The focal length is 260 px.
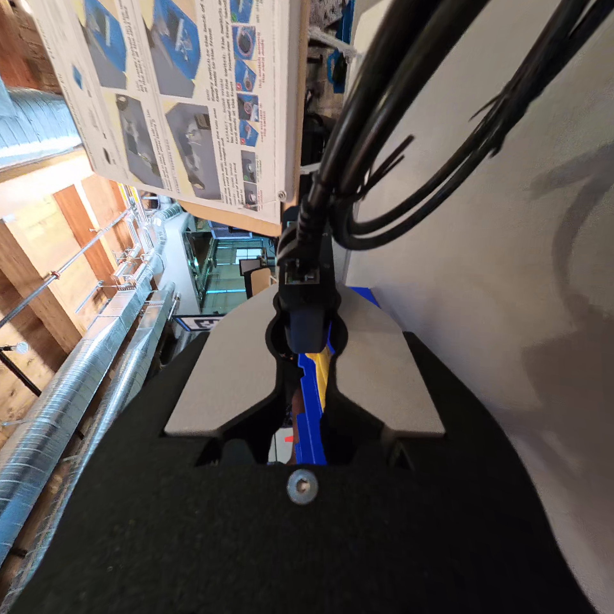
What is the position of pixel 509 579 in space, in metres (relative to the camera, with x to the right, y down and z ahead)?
(0.031, 0.041, 0.038)

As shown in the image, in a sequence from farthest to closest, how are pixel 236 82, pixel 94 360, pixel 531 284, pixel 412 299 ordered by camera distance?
pixel 94 360
pixel 236 82
pixel 412 299
pixel 531 284

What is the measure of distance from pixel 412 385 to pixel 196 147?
1.479 feet

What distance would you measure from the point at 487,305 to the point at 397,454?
178mm

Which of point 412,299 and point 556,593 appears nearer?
point 556,593

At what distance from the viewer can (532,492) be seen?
0.051 meters

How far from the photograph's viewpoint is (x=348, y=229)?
83 millimetres

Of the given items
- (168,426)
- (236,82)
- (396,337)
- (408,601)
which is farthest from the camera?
(236,82)

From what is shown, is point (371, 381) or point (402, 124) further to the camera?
point (402, 124)

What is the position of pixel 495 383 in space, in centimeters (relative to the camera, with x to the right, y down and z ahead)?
(14.0, 5.7, 19.0)

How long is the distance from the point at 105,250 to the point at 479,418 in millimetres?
4969

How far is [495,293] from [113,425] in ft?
0.739

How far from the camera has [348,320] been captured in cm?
9.9

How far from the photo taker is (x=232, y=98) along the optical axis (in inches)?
12.95

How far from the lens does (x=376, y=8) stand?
0.332 meters

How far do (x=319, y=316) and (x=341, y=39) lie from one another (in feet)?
7.332

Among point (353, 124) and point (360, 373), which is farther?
point (360, 373)

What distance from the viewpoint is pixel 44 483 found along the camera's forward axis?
2.302 meters

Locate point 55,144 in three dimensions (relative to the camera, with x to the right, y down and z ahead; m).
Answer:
(-2.252, -1.462, 2.341)

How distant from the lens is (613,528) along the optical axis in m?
0.127

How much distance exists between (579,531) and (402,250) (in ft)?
0.840

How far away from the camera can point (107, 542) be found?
0.043 metres

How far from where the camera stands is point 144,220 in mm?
4655
